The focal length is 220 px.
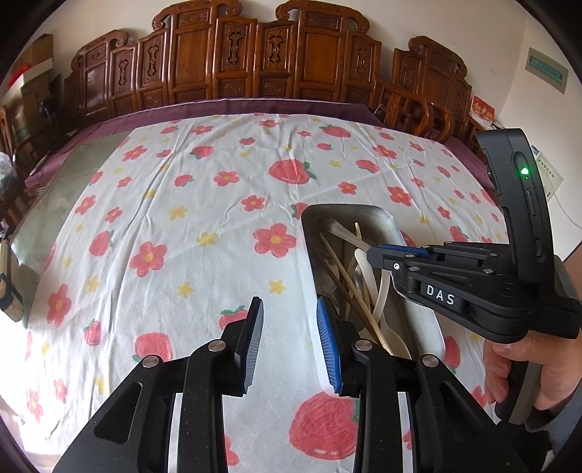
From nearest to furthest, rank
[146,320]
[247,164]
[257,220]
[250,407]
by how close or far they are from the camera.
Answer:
1. [250,407]
2. [146,320]
3. [257,220]
4. [247,164]

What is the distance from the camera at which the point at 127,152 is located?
1.332ft

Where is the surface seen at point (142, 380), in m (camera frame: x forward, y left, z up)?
(0.055, 0.051, -0.046)

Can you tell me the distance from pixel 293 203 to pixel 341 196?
0.278ft

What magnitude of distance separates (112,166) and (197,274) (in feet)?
1.313

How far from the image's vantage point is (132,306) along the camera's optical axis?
0.209m

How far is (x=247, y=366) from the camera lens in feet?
0.245

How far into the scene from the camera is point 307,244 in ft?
0.714

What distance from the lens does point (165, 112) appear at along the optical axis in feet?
2.760

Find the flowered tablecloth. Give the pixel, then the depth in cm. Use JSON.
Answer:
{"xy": [204, 218], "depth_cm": 29.9}

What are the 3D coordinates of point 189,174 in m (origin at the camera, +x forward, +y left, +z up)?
(0.358, 0.181, 0.133)

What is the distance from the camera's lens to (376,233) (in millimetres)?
292

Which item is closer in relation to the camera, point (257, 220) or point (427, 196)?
point (257, 220)

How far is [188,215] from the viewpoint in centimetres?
30.1

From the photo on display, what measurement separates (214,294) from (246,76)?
1182 mm

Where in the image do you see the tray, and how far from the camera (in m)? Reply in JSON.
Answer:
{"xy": [386, 218], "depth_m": 0.268}

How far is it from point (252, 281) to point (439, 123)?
103.0cm

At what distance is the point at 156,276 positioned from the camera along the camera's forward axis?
0.237m

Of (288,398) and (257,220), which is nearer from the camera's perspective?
(288,398)
